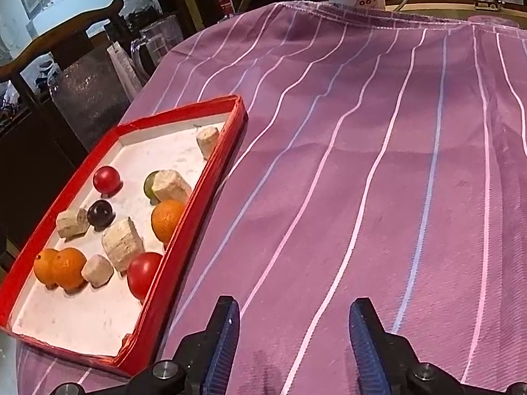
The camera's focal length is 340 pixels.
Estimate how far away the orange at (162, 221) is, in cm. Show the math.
Real size: about 3.0 cm
Opposite edges: (156, 236), (173, 199)
Apparent size = sqrt((173 - 156)^2 + (236 - 199)^2) = 41 px
Depth = focal length * real size / apparent size = 340 * 3.0 / 41 = 24.9 cm
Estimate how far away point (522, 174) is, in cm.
20.7
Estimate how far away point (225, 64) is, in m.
0.46
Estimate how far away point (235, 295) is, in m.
0.21
